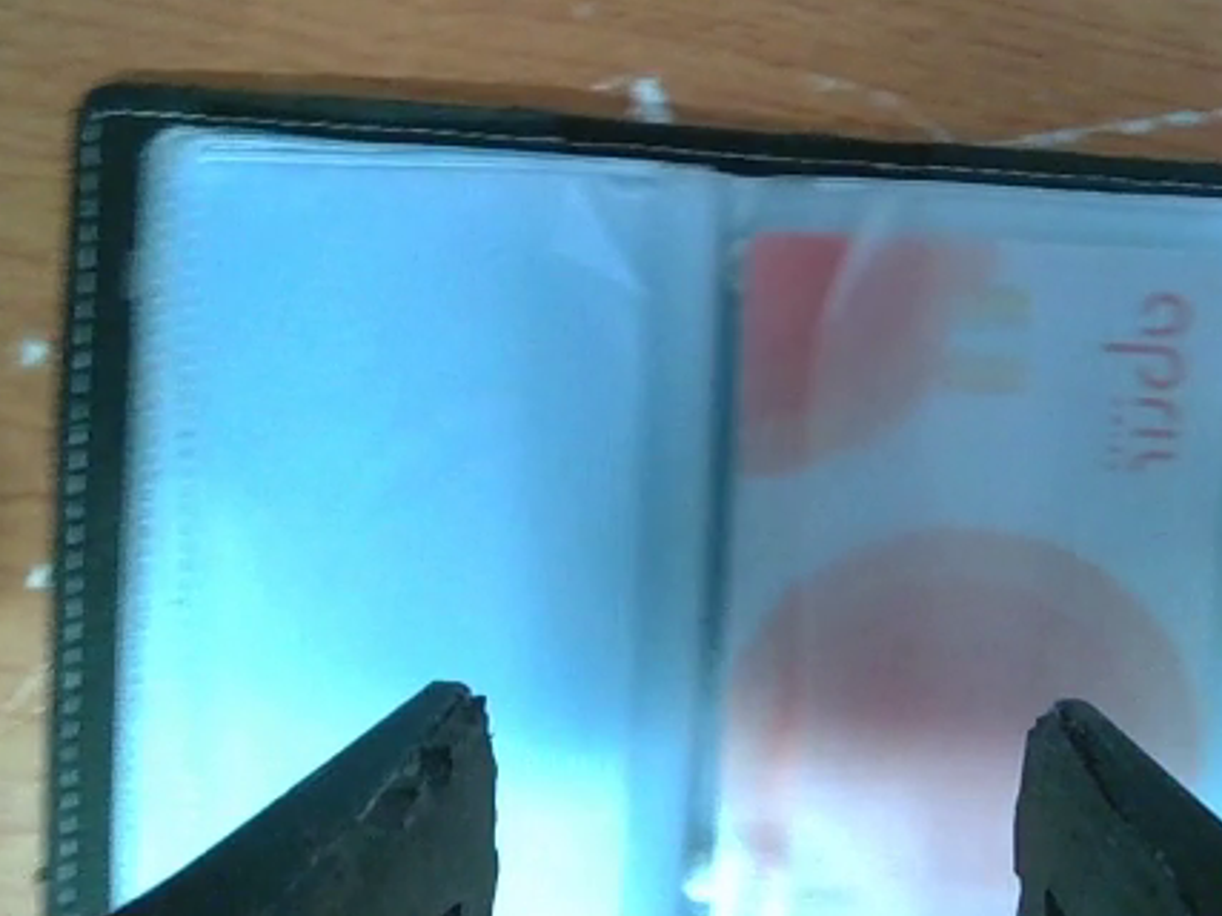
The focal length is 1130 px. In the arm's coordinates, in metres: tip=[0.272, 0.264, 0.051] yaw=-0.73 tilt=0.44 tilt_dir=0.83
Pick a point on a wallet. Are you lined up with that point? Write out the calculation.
Wallet: at (791, 462)
Spot straight below the gripper: (772, 636)
Error right in the picture ~ 0.003 m
Error up in the picture ~ 0.020 m
Picture right, in the arm's axes = (cos(yaw), sin(yaw)) = (cos(-0.73), sin(-0.73)) = (0.745, -0.667)
Picture up, in the arm's axes = (-sin(yaw), cos(yaw)) = (0.667, 0.745)
Move = error right * picture right + error up * picture up = 0.003 * (0.745, -0.667) + 0.020 * (0.667, 0.745) = (0.016, 0.013) m
New position = tip + move = (0.272, 0.264) + (0.016, 0.013) = (0.288, 0.277) m
Length of the move = sqrt(0.016**2 + 0.013**2) = 0.021 m
Lined up (within 0.02 m)? 0.021 >= 0.02, so no
